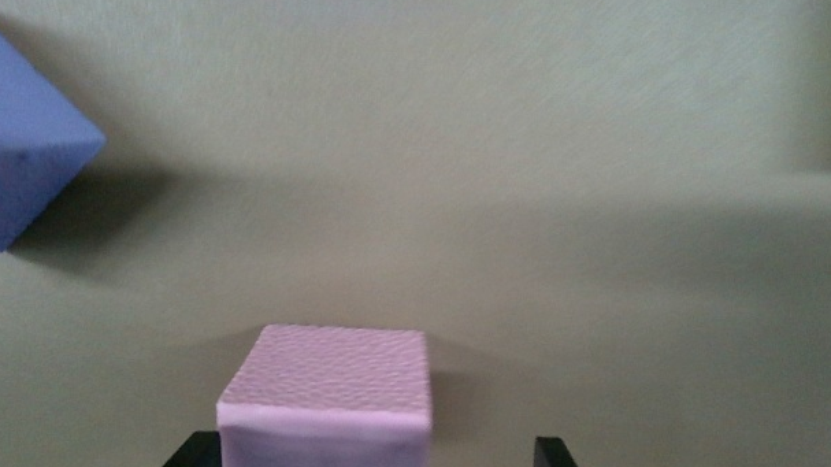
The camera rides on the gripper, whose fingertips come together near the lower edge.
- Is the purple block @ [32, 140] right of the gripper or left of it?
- left
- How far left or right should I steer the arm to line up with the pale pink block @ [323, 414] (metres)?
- 0.013 m left
